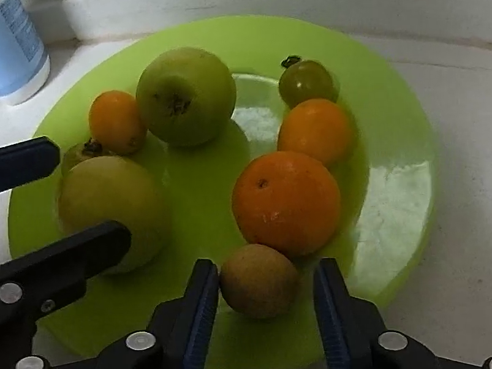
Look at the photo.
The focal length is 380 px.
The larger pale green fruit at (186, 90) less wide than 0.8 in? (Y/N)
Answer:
N
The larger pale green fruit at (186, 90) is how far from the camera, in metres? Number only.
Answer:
0.17
